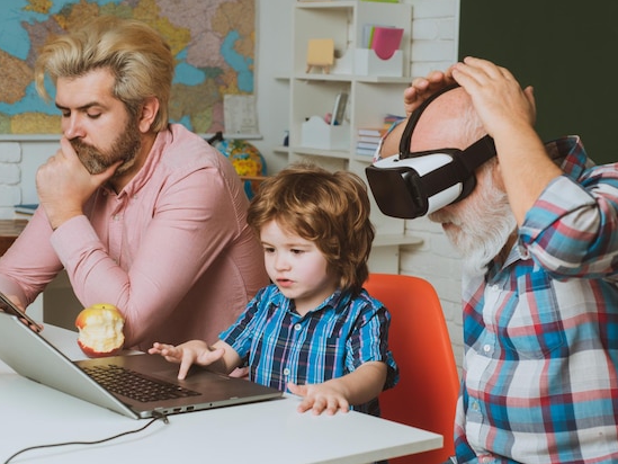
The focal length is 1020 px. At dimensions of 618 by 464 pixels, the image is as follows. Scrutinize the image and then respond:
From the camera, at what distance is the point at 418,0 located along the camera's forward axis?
12.8 feet

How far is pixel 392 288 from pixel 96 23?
87 centimetres

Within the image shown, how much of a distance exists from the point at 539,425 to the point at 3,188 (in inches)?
114

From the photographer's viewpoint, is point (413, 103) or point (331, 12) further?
point (331, 12)

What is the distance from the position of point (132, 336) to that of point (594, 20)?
73.1 inches

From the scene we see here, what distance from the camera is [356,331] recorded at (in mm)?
1783

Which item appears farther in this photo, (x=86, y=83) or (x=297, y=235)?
(x=86, y=83)

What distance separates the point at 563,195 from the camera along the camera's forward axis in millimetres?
1120

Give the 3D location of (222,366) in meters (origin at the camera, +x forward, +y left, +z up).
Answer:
(1.84, 0.16, -0.24)

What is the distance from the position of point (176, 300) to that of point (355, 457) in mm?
839

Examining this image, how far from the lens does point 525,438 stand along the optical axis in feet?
4.42

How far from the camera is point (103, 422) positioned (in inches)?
54.5

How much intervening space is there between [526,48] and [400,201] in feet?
6.93

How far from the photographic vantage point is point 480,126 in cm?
134

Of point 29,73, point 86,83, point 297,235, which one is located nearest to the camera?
point 297,235

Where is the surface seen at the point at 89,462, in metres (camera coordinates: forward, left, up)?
(1.22, 0.26, -0.28)

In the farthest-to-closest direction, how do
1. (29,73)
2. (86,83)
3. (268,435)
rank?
(29,73) → (86,83) → (268,435)

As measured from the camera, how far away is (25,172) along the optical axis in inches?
151

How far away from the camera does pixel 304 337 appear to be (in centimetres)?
183

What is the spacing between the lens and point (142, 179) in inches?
86.0

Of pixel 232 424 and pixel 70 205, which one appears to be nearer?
pixel 232 424

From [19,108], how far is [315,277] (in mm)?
2357

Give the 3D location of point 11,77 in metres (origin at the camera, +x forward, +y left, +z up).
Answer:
(3.79, 1.10, 0.57)
